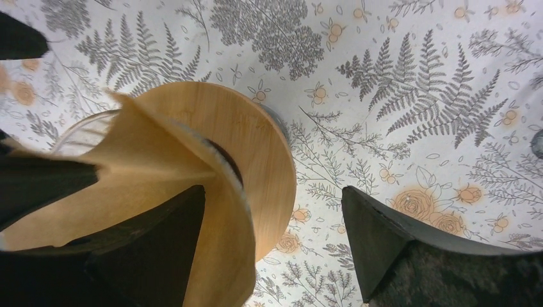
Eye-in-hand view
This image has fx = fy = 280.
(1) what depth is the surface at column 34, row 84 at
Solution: 32.3 centimetres
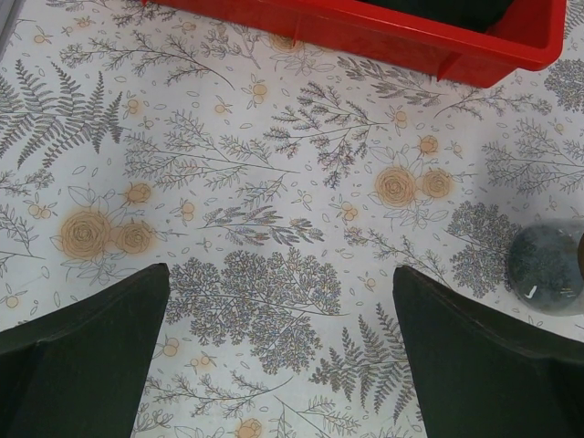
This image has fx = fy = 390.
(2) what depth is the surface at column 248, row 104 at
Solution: 36.8 centimetres
